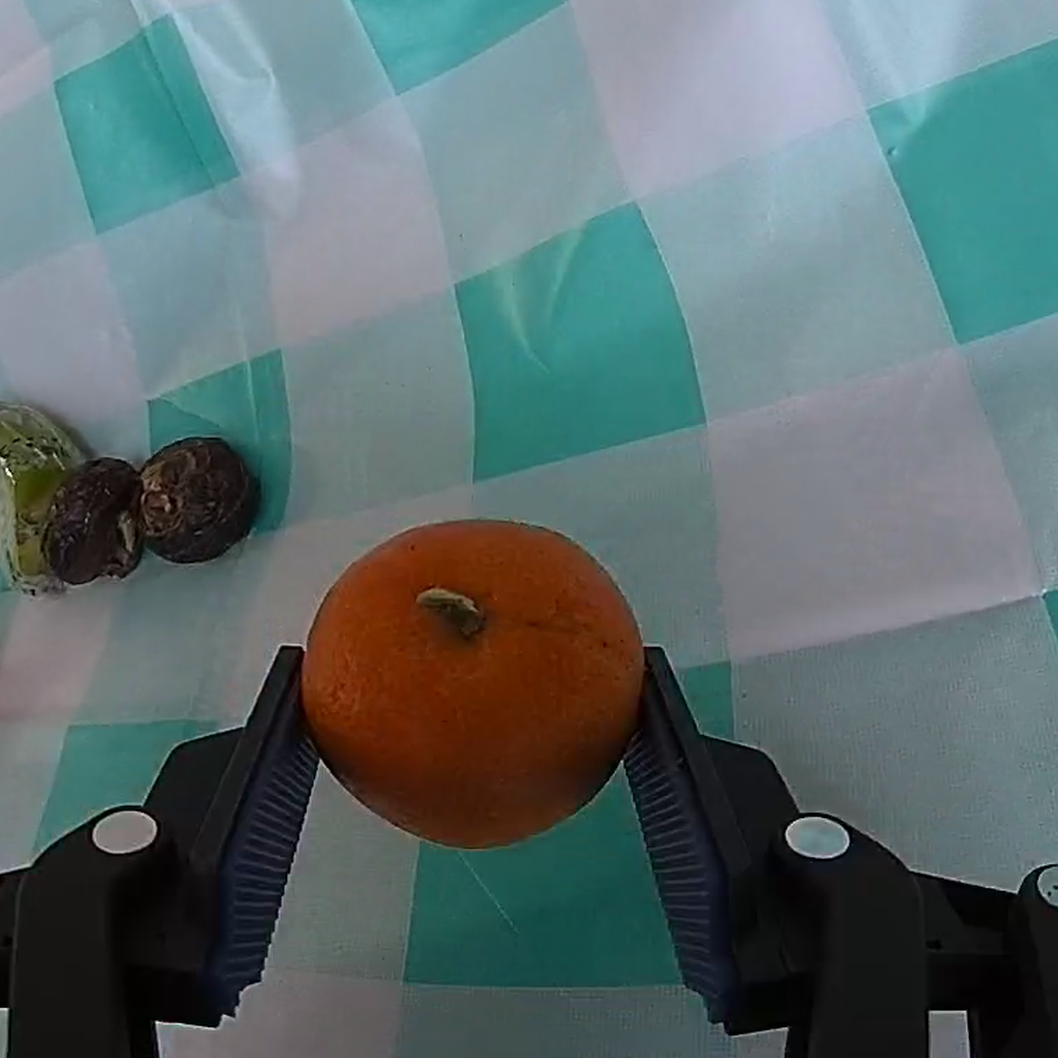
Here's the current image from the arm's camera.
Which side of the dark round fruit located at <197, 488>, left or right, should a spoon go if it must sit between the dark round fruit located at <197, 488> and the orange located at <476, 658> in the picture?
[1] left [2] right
[2]
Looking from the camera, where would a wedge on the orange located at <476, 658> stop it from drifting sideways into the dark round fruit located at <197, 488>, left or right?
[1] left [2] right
[1]
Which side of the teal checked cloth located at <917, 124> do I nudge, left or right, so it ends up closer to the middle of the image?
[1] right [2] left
[1]
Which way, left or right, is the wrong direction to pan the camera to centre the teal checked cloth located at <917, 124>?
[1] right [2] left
[2]
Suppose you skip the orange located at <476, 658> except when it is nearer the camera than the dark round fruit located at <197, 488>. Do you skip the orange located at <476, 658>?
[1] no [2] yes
[1]
